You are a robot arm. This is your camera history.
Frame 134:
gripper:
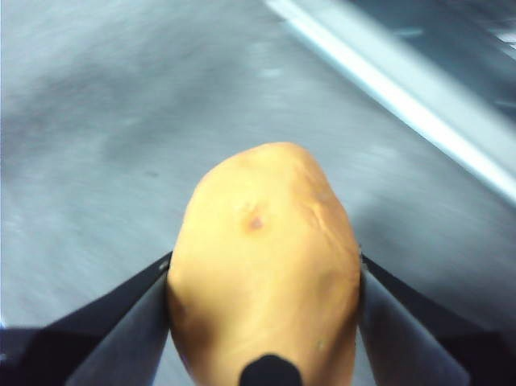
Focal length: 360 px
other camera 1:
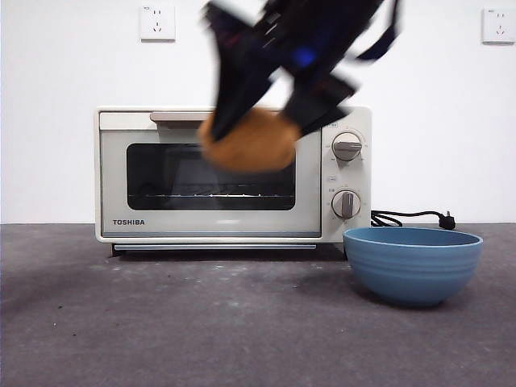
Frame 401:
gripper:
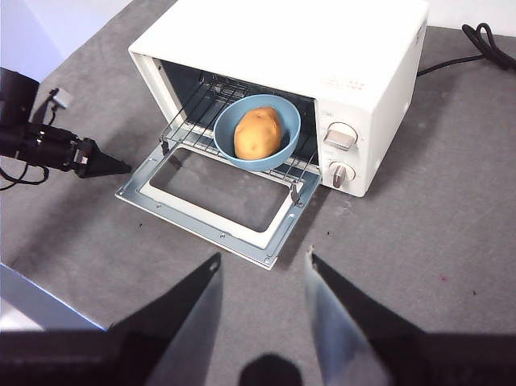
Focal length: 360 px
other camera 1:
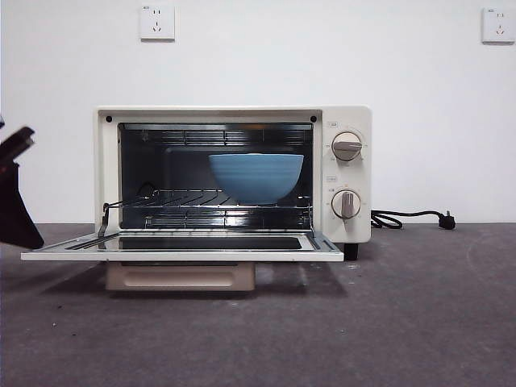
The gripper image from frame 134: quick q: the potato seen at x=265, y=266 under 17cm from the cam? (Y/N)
Y.
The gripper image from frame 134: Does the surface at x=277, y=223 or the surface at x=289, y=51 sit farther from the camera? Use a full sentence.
Comparing the surface at x=289, y=51 and the surface at x=277, y=223, the more distant object is the surface at x=289, y=51.
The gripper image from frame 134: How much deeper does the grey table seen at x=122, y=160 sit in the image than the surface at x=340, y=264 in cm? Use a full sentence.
The grey table seen at x=122, y=160 is farther from the camera than the surface at x=340, y=264 by 20.9cm.
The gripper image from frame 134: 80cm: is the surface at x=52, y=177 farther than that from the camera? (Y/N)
N.
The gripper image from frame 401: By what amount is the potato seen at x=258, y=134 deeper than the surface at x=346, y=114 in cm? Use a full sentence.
The depth gap between the surface at x=346, y=114 and the farther potato seen at x=258, y=134 is 7.1cm.
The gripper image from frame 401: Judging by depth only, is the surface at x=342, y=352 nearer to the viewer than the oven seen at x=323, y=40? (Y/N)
Y.
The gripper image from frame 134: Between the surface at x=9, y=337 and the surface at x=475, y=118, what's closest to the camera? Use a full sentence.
Of the surface at x=9, y=337 and the surface at x=475, y=118, the shallower in depth is the surface at x=9, y=337.
